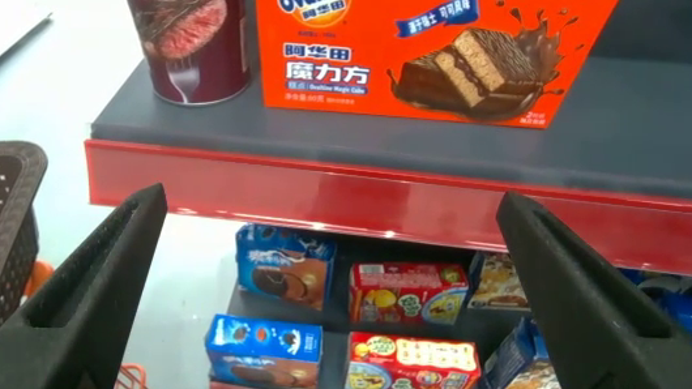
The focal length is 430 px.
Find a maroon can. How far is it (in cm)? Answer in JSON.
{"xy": [188, 18], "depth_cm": 23.3}
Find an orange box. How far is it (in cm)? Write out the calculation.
Position in the image: (468, 54)
Edges: (261, 57), (585, 57)
Size in the image = 585 − 261 = 324 px
True size ≈ 16.9 cm
Depth = focal length × true size ÷ size in the image = 430 × 16.9 ÷ 324 = 22.4 cm
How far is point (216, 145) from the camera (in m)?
0.250
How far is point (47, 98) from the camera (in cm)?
172.1
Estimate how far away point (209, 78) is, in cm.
25.8
